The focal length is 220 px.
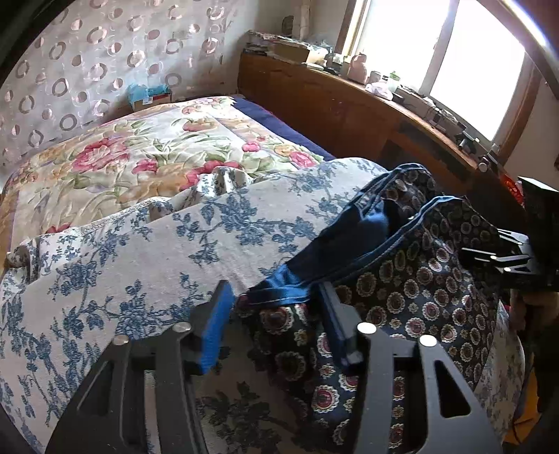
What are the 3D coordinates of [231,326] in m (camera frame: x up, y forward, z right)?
(-0.053, 0.115, -0.025)

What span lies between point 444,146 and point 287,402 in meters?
1.277

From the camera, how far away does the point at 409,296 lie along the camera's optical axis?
0.140 m

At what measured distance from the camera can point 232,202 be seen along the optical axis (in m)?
0.173

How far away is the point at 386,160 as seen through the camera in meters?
1.108

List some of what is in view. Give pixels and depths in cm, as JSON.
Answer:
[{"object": "wooden sideboard", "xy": [349, 108], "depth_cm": 111.3}, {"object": "floral quilt", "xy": [140, 150], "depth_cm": 63.4}, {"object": "small dark navy garment", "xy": [402, 279], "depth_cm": 14.5}]

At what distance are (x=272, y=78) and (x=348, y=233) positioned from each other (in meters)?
1.749

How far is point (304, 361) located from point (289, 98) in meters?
1.683

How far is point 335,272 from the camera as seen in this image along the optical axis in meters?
0.130

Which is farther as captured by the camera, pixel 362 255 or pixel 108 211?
pixel 108 211

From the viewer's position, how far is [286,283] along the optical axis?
0.122 m

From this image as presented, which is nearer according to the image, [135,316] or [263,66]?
[135,316]

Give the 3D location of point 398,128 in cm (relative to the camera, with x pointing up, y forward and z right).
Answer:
(60.2, 96.1, 70.1)

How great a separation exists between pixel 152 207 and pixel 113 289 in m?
0.419

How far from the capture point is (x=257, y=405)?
3.51 inches

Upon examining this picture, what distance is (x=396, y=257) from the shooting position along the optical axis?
14.9cm

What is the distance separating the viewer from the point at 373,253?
136 millimetres

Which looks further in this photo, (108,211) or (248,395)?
(108,211)
